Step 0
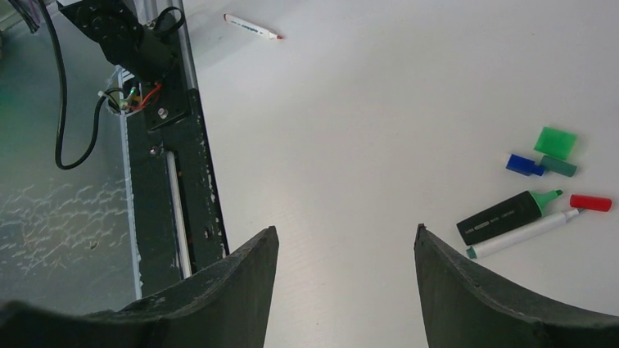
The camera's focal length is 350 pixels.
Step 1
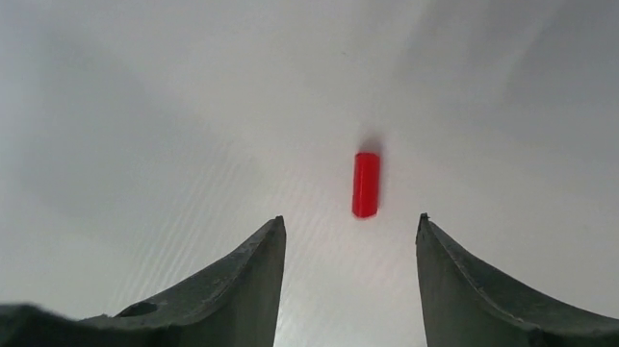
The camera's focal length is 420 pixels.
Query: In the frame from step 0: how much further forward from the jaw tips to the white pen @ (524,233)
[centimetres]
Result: Around 9.5 centimeters forward.
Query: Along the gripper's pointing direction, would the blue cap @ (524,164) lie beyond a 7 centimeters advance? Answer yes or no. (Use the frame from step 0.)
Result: yes
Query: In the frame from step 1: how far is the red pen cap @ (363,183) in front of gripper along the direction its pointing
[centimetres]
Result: 4.4 centimeters or so.
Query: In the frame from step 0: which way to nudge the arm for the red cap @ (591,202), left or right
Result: From what I can see, right.
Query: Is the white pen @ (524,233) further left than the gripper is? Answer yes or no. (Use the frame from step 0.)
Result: no
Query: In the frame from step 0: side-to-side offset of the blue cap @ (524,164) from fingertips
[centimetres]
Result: 17.0 centimeters to the right.
